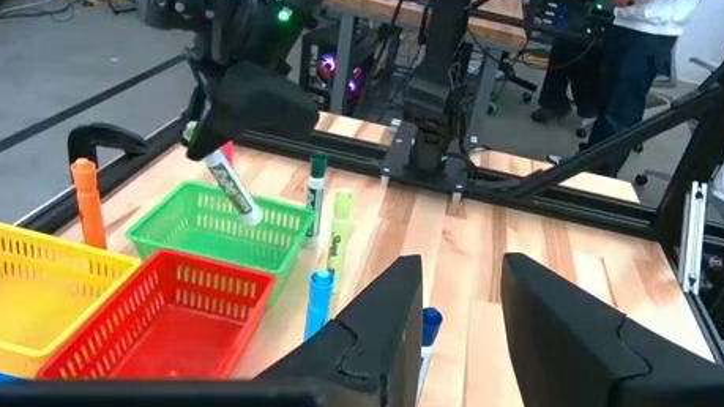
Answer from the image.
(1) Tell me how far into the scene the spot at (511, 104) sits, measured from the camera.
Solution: About 3.29 meters.
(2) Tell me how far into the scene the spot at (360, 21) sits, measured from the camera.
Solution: About 2.01 meters.
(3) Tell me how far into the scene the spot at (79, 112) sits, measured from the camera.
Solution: About 2.61 meters.
